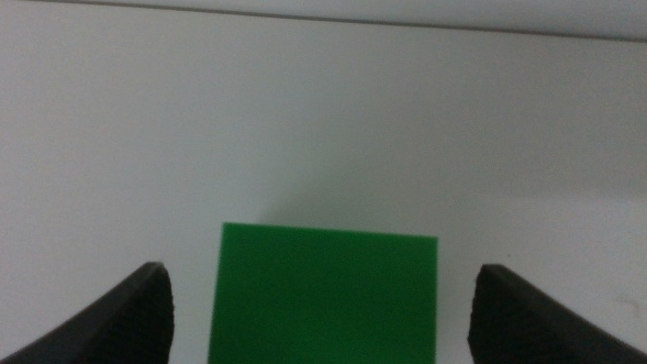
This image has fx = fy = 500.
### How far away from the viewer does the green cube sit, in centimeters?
I'd estimate 11.8 centimetres.

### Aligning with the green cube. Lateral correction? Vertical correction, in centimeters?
The move is 0.2 centimetres right and 0.2 centimetres up.

